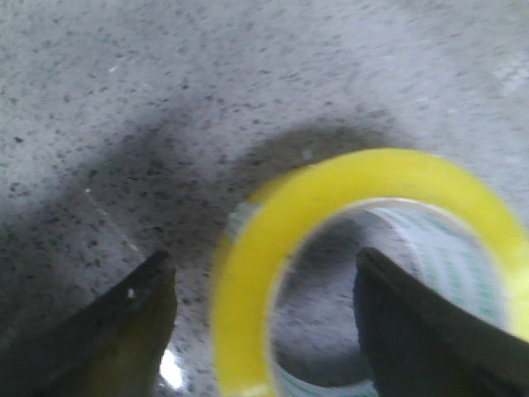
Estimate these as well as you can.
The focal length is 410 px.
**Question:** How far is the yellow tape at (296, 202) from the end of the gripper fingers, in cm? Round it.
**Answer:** 3 centimeters.

